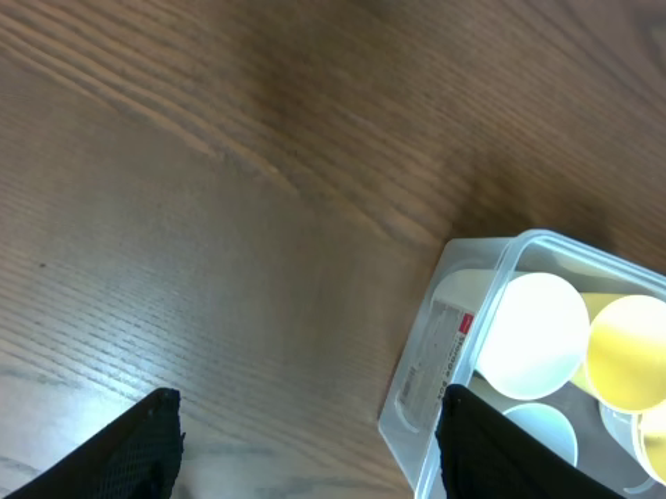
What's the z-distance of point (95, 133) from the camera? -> Point (95, 133) has a depth from the camera of 28.4 cm.
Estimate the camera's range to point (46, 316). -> The z-distance from the camera to point (46, 316) is 28.5 cm.
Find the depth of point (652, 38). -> Relative to the camera, point (652, 38) sits at a depth of 38.9 cm.
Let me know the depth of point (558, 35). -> In camera coordinates, point (558, 35) has a depth of 36.7 cm.
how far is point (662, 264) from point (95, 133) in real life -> Point (95, 133) and point (662, 264) are 47.1 cm apart.
